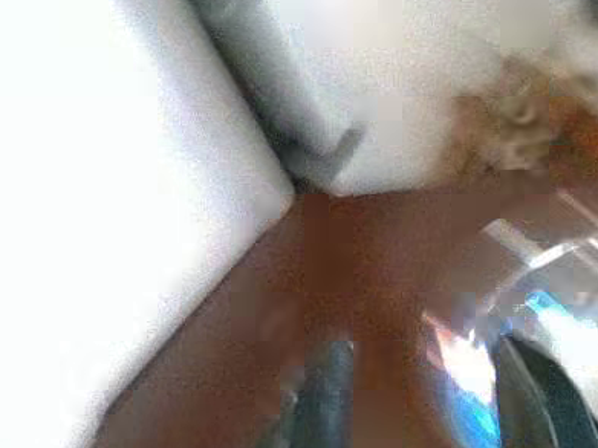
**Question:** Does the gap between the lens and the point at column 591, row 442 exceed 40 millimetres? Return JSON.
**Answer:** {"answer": true}

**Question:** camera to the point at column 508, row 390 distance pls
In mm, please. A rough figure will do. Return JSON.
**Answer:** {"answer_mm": 94}

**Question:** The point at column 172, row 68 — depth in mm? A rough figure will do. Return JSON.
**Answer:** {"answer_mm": 838}

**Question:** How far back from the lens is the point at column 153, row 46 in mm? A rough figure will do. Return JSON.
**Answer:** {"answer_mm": 827}

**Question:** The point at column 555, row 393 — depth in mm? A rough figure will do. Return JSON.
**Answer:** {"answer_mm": 82}

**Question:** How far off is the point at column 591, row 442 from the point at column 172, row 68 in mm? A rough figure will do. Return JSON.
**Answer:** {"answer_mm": 821}

